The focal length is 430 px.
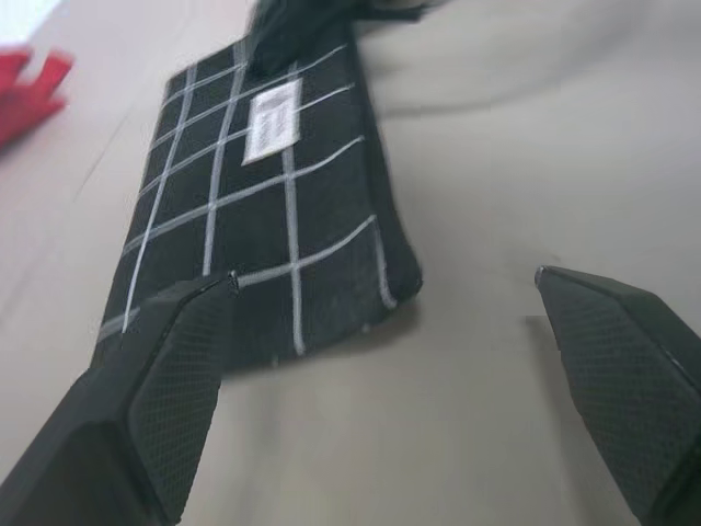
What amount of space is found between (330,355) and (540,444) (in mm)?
61

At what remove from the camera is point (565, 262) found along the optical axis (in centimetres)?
11.9

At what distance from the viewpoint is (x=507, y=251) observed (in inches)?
5.07

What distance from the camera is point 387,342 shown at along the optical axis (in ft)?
0.42

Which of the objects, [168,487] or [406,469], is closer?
[168,487]

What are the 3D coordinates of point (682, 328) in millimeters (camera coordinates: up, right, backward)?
(-10, 51, -66)

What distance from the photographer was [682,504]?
6.1 centimetres

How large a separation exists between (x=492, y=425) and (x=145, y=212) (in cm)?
16.6

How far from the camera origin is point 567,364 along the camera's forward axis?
9.0 centimetres

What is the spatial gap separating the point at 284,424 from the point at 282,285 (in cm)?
4.0

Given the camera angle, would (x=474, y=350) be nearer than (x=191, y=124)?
Yes

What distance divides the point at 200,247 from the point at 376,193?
0.07 m

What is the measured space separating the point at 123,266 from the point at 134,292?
22 millimetres

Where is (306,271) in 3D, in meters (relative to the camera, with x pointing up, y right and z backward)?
(-0.002, -0.013, -0.130)

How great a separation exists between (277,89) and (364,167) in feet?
0.28

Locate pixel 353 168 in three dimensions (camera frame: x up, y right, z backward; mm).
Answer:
(32, 1, -144)

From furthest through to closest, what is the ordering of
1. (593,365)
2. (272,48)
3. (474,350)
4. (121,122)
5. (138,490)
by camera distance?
(121,122)
(272,48)
(474,350)
(593,365)
(138,490)

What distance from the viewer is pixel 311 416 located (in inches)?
4.71

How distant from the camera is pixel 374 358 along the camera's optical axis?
0.411ft

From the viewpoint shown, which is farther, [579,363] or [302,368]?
[302,368]

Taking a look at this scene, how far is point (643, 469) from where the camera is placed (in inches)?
2.63

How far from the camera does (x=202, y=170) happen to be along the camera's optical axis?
187 millimetres

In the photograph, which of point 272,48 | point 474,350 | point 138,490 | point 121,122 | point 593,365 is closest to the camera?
point 138,490
